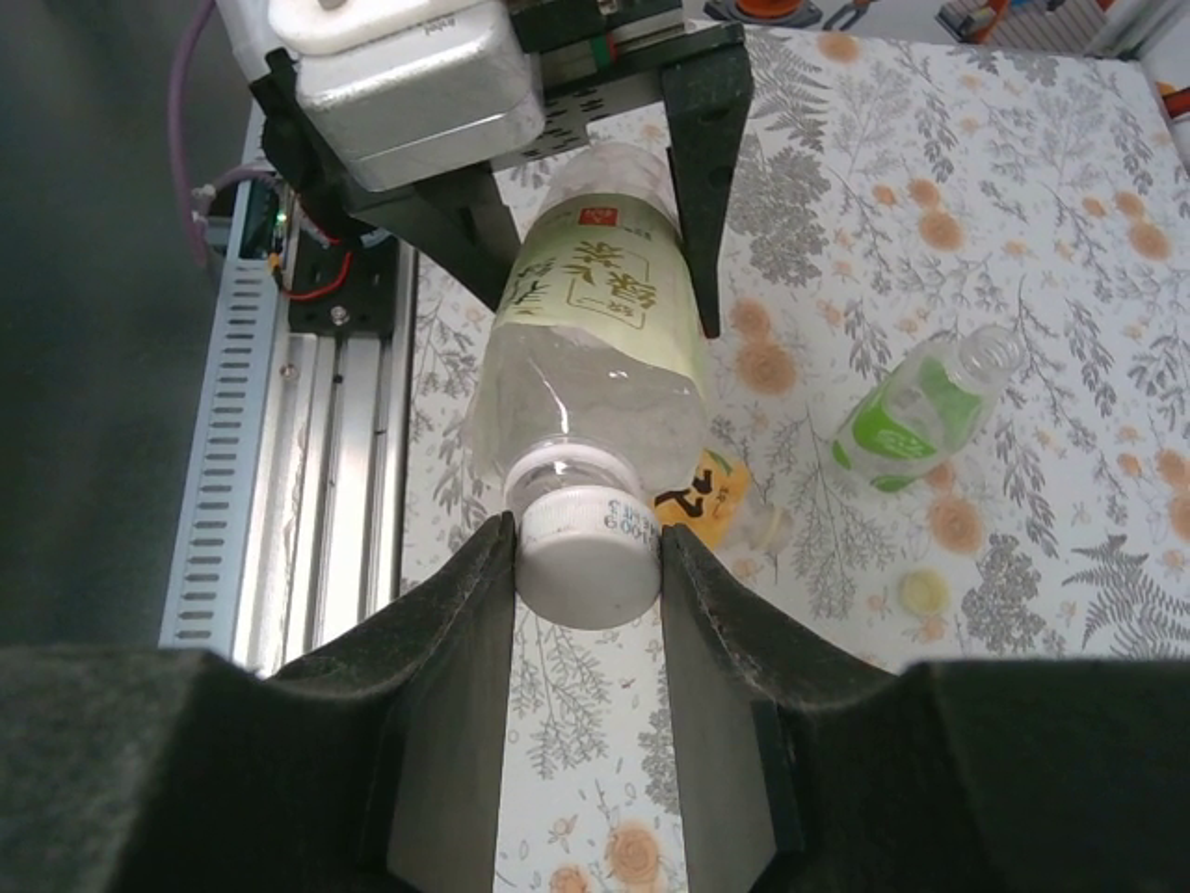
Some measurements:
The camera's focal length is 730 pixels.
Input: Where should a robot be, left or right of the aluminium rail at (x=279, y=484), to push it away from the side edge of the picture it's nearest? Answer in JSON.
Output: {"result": "left"}
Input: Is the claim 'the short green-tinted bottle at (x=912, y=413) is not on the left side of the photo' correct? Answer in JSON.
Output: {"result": "yes"}
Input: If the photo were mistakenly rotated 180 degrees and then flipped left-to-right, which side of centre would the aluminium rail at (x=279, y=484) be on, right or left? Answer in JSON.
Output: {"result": "left"}
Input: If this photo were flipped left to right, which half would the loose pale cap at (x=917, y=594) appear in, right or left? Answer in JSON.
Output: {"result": "left"}
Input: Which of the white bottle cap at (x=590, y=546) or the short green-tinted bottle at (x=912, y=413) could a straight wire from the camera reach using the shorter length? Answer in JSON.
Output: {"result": "the white bottle cap"}
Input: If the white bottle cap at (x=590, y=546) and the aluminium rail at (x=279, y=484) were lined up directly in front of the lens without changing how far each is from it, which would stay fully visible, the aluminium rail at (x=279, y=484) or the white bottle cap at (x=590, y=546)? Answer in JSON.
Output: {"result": "the white bottle cap"}
